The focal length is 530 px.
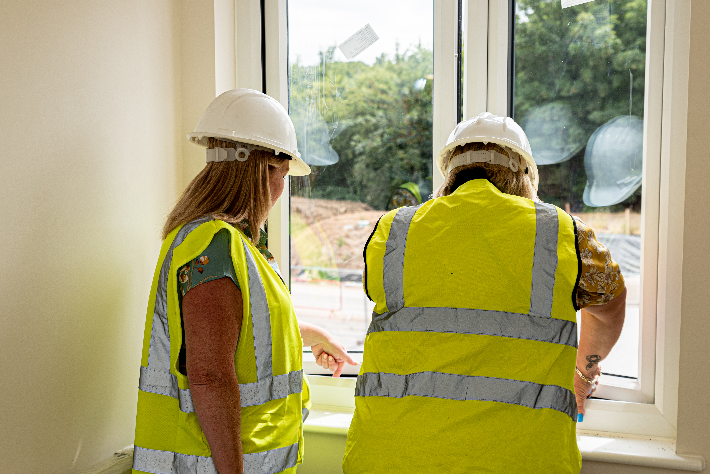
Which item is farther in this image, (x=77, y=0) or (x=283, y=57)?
(x=283, y=57)

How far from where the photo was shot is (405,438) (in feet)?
3.64

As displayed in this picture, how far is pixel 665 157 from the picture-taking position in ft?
5.08

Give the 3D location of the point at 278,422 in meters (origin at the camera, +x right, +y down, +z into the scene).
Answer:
(-0.18, 0.44, 1.24)

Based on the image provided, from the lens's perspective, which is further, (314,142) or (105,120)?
(314,142)

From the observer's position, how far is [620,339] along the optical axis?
66.2 inches

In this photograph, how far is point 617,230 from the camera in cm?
167

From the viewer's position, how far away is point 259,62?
201 cm

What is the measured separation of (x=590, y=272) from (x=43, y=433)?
132 centimetres

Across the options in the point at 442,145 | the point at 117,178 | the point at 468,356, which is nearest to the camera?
the point at 468,356

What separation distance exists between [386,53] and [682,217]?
1090 mm

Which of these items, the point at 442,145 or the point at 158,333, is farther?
the point at 442,145

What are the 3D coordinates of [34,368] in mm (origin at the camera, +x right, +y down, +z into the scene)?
(-743, 307, 1250)

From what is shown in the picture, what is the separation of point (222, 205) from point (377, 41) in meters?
0.96

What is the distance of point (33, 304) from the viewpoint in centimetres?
125

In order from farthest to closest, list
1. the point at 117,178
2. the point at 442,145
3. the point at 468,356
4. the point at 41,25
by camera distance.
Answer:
1. the point at 442,145
2. the point at 117,178
3. the point at 41,25
4. the point at 468,356

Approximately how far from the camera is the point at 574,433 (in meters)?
1.10

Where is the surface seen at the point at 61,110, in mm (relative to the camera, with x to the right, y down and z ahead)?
(-715, -307, 1331)

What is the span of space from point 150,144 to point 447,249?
42.5 inches

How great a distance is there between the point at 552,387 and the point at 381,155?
1.09 meters

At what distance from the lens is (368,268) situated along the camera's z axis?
46.9 inches

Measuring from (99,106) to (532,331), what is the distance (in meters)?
1.25

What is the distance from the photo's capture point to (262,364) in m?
1.21
